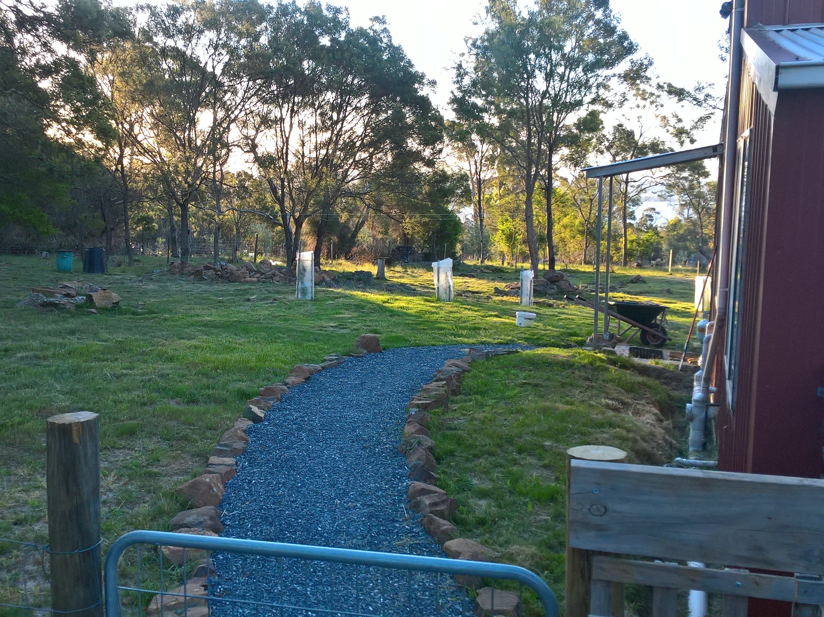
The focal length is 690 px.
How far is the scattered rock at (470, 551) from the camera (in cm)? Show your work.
Endpoints: (442, 548), (498, 553)
Actual span ≈ 29.0 cm
Apparent span = √((498 − 442)² + (553 − 548)²) = 56 px
Depth = focal length × actual span / apparent span = 690 × 29.0 / 56 = 357.3 cm
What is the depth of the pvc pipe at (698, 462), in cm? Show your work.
Endpoints: (673, 460), (718, 465)
Actual span ≈ 35.7 cm
Apparent span = √((718 − 673)² + (465 − 460)²) = 45 px
Depth = focal length × actual span / apparent span = 690 × 35.7 / 45 = 547.4 cm
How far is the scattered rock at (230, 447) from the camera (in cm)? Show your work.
Endpoints: (213, 449), (245, 449)
Actual span ≈ 24.1 cm
Apparent span = 245 − 213 = 32 px
Depth = focal length × actual span / apparent span = 690 × 24.1 / 32 = 519.7 cm
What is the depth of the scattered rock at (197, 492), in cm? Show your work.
Endpoints: (176, 490), (224, 490)
Actual span ≈ 29.9 cm
Apparent span = 224 − 176 = 48 px
Depth = focal length × actual span / apparent span = 690 × 29.9 / 48 = 429.8 cm
